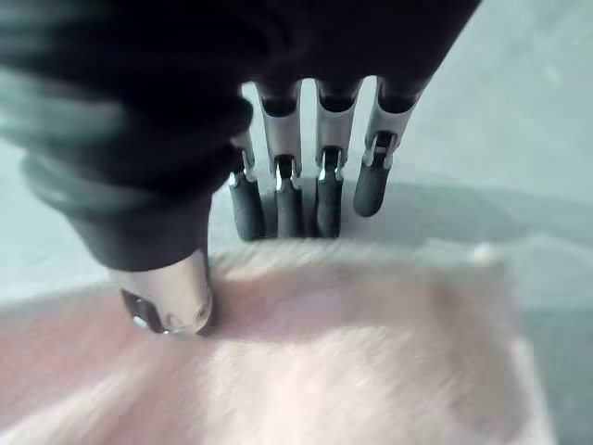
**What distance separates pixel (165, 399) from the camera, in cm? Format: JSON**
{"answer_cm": 9.6}

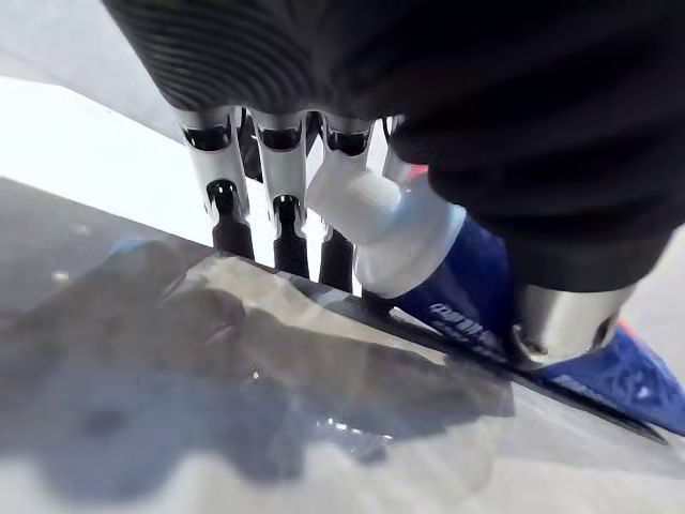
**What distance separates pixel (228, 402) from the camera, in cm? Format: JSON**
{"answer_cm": 6.2}

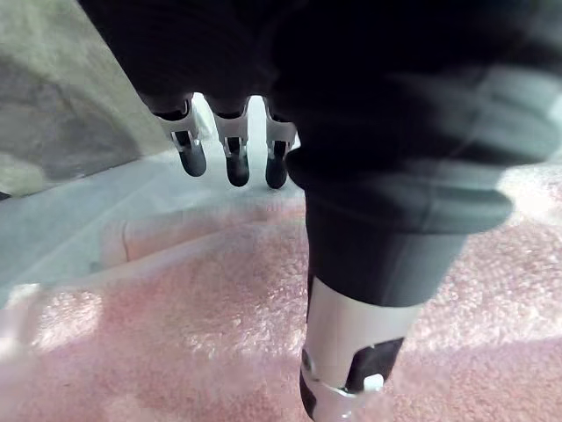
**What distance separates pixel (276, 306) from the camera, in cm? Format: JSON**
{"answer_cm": 12.3}

